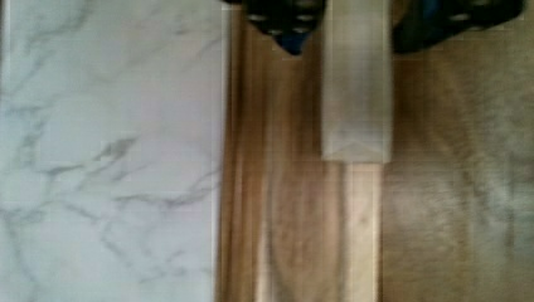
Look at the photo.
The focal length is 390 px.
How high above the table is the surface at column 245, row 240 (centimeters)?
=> 0.0 cm.
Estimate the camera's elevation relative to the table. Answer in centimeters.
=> 21.3 cm.
